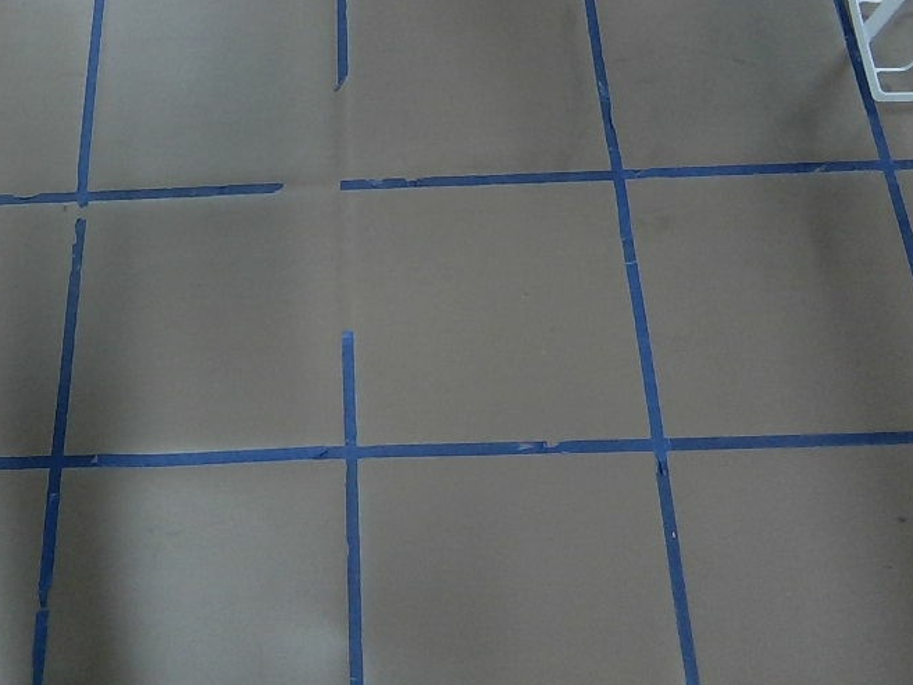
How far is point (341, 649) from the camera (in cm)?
72.1
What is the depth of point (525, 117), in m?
0.90
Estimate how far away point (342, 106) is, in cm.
91.5
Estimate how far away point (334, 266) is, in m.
0.85
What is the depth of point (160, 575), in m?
0.75
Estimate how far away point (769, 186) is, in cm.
86.1
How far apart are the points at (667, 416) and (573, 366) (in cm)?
8.3
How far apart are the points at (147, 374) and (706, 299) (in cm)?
47.8
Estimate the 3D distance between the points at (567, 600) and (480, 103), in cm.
43.4
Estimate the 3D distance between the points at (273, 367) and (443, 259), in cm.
17.6
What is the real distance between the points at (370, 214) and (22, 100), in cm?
36.0
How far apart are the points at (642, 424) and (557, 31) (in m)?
0.38
